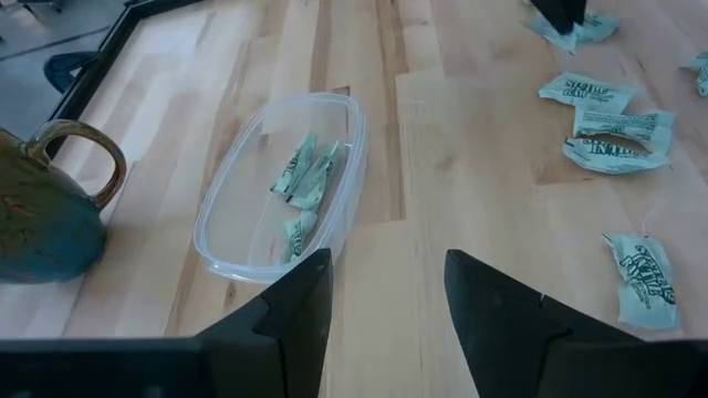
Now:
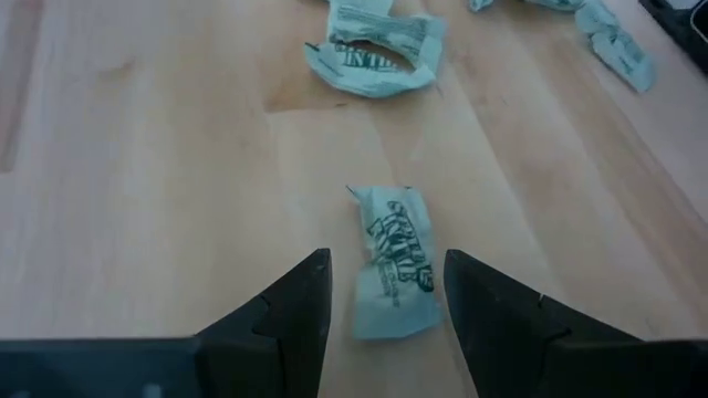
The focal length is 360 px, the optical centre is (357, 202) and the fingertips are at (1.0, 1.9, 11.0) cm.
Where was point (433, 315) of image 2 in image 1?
[675, 317]
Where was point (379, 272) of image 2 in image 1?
[634, 288]
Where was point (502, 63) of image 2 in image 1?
out of view
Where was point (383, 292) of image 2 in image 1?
[638, 299]
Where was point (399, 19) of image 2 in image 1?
[633, 117]
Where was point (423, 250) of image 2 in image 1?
[665, 278]
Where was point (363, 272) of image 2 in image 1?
[621, 287]
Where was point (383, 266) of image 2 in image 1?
[636, 285]
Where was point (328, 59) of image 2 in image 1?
[579, 150]
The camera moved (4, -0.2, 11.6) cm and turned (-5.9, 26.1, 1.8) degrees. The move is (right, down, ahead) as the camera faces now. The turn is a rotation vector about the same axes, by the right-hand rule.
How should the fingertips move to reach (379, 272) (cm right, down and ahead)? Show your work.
In image 1: (634, 288)
Lens distortion: too large to triangulate
Estimated depth ≈ 11.0 cm
Right of the camera = (x - centre x) × depth / focal length = (379 - 357) × 11.0 / 360 = 0.7 cm
Down from the camera = (y - centre y) × depth / focal length = (272 - 202) × 11.0 / 360 = 2.1 cm
Offset = (right, down, depth) - fingertips = (0.7, 2.1, 11.0) - (1.0, 1.9, 11.0) = (-0.3, 0.2, 0.0) cm
Between the fingers? yes
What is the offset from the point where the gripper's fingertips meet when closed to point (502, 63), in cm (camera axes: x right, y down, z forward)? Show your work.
In image 1: out of view, so can't triangulate
Estimated depth ≈ 17.6 cm
Right of the camera ≈ 7.2 cm
Down from the camera ≈ -6.9 cm
Offset = (right, down, depth) - fingertips = (7.2, -6.9, 17.6) - (1.0, 1.9, 11.0) = (6.2, -8.8, 6.6) cm
Between the fingers? no
